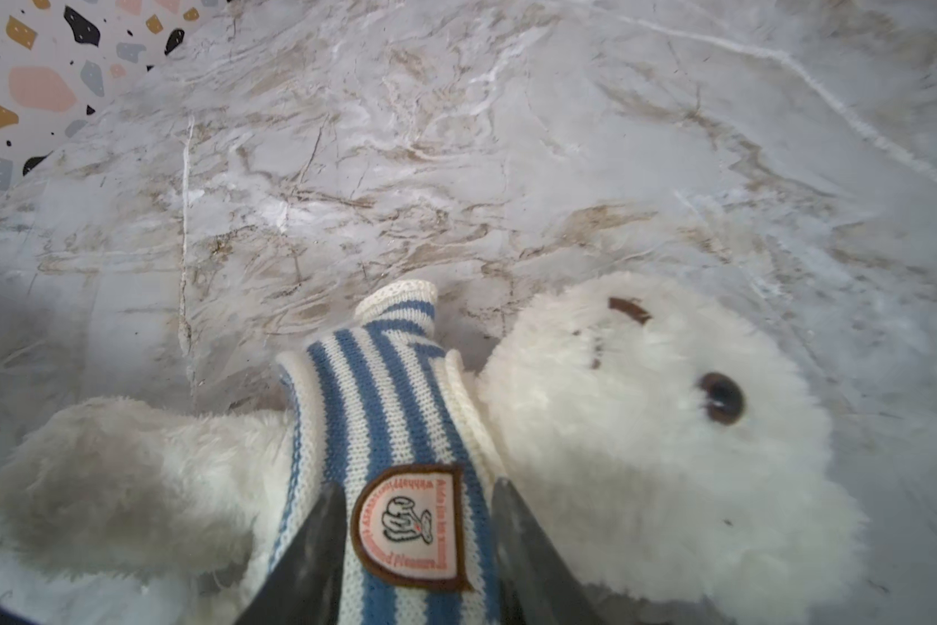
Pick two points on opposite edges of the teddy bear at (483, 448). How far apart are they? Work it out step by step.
Actual size ≈ 28.8 cm
Opposite edges: (17, 448), (830, 448)
Apparent size = 830 - 17 = 813 px
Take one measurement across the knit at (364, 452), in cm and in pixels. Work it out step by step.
Actual size ≈ 6.9 cm
Opposite edges: (294, 452), (494, 452)
Apparent size = 494 - 294 = 200 px
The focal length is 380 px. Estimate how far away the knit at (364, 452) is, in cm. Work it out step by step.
Distance from the camera = focal length × actual size / apparent size = 380 × 6.9 / 200 = 13.1 cm
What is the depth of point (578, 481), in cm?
12.3
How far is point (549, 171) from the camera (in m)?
0.300
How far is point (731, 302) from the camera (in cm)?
22.4
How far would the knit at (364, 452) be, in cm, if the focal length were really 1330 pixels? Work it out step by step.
Distance from the camera = focal length × actual size / apparent size = 1330 × 6.9 / 200 = 45.9 cm
